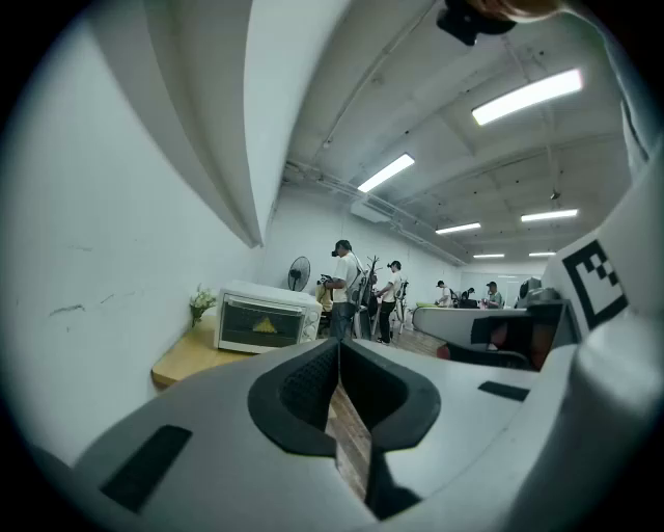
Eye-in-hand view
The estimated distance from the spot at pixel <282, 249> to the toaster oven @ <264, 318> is 2.91 m.
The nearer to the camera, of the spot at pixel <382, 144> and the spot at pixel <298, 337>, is the spot at pixel <298, 337>.
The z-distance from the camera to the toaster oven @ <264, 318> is 0.63 m.
